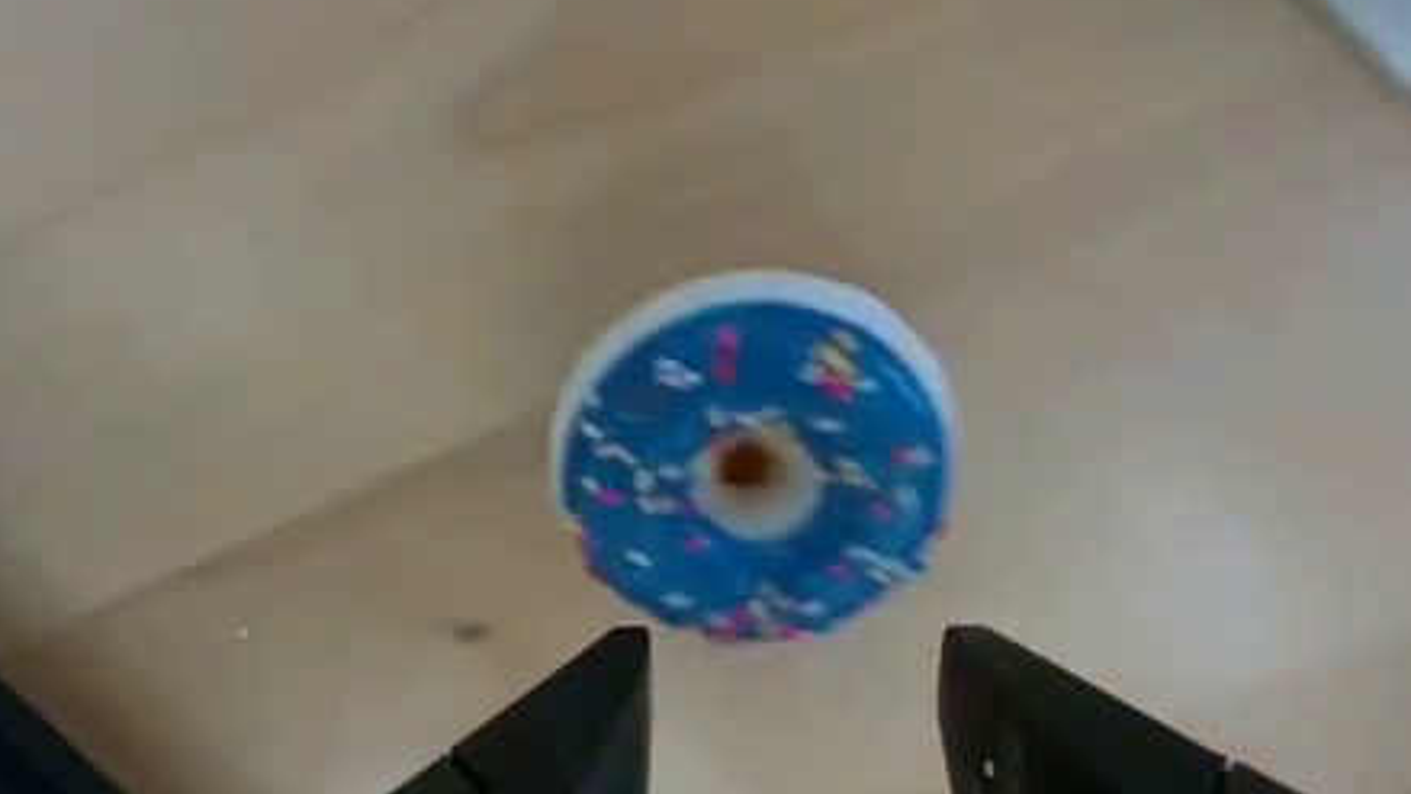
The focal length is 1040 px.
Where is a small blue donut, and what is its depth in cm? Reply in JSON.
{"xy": [756, 400], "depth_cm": 12.2}
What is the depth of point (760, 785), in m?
0.188
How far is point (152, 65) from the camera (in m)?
0.115
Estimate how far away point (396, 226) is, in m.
0.127
